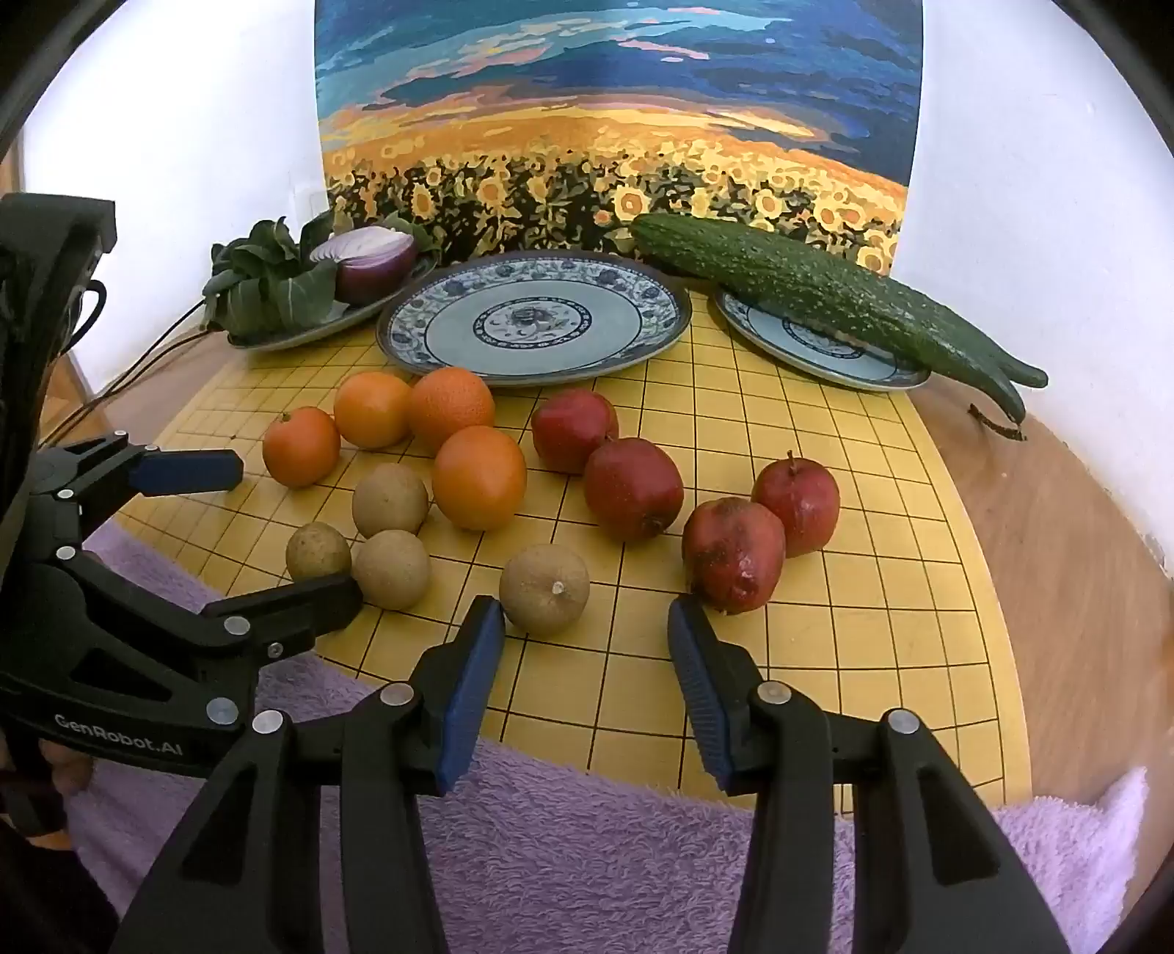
> Seen from the camera, does the sunflower painting have to move closer or farther to get over to the dark red fruit near (633, 488)?
Closer
> Horizontally in the image, is the sunflower painting on the left or the right of the yellow grid board near (890, 617)?
Left
> In the image, is the fruit plate near (523, 319) down or up with respect to the yellow grid board near (890, 617)?
Up
> In image coordinates, must the sunflower painting move up or down to reach the dark red fruit near (633, 488)?
Down
> i need to know: does the yellow grid board near (890, 617) go farther from the camera or closer to the camera when it's moved to the sunflower painting?
Farther
> Is the dark red fruit near (633, 488) too wide to grasp if the fingers open to 41mm? Yes or no?
No
